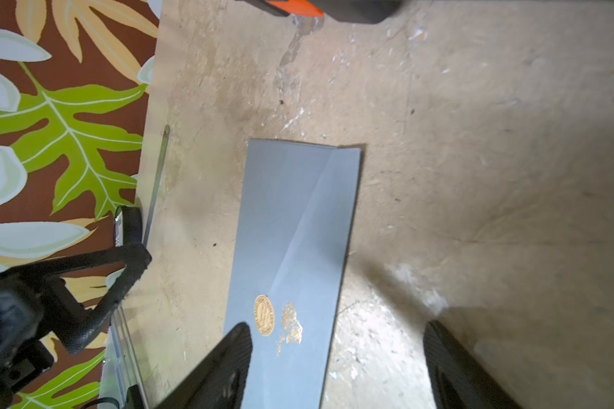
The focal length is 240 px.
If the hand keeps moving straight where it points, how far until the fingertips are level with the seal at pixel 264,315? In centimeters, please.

5.2 cm

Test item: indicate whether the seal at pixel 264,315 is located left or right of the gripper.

Left

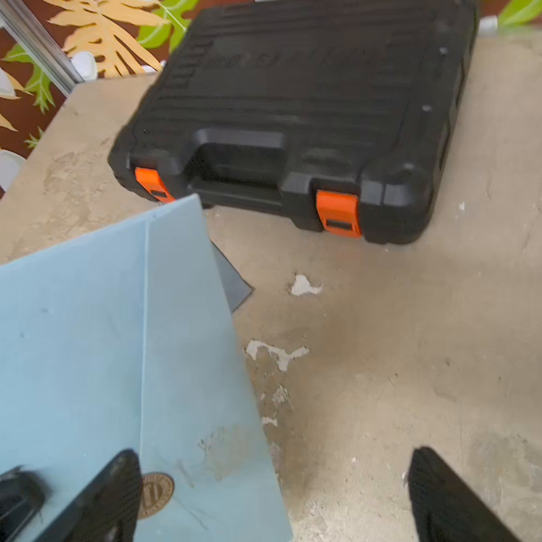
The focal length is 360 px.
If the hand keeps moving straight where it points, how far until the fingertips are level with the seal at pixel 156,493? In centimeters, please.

3.0 cm

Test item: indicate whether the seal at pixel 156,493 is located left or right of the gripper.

Left

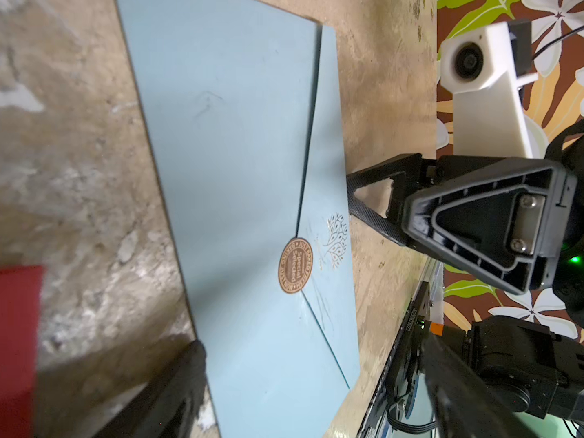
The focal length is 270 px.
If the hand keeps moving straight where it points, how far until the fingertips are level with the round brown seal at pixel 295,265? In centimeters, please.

5.2 cm

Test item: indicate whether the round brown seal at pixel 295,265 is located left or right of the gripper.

Left

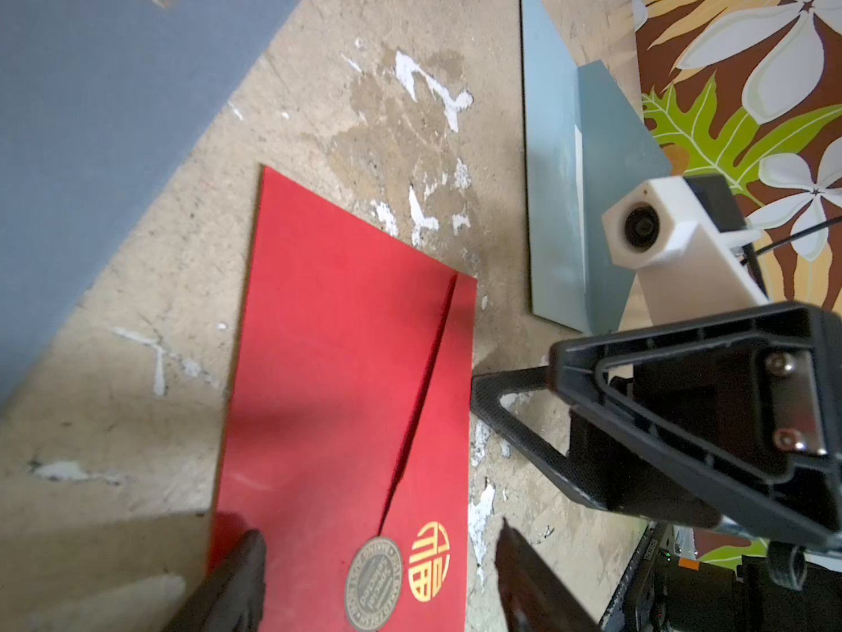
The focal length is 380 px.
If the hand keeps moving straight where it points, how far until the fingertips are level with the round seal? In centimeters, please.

1.4 cm

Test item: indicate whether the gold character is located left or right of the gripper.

Right

